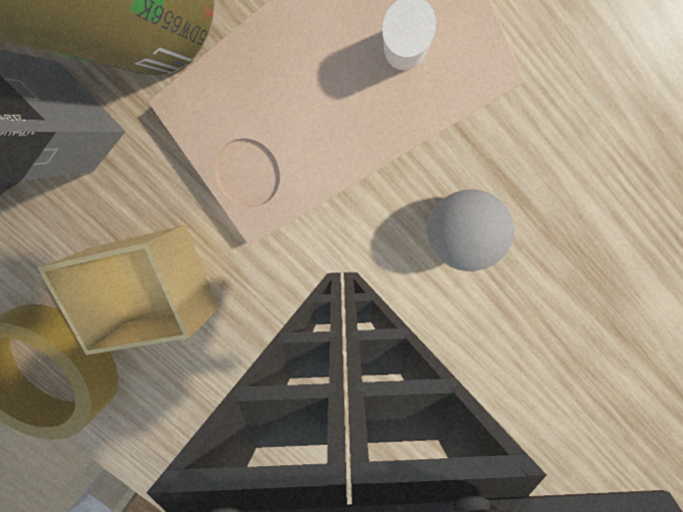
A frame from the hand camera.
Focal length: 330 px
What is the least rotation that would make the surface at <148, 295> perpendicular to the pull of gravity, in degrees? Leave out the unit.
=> 0
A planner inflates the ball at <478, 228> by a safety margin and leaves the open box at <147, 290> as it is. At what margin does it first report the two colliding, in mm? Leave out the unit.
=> 138
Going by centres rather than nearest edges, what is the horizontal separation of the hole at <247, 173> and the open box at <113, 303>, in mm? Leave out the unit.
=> 104
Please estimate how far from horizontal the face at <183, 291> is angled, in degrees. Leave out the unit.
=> 90
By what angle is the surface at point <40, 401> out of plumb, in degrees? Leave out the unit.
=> 0
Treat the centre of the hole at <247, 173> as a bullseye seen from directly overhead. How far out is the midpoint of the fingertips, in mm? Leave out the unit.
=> 63
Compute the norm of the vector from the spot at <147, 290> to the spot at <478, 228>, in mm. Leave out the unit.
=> 205
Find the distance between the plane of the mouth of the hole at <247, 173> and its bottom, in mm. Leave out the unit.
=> 4
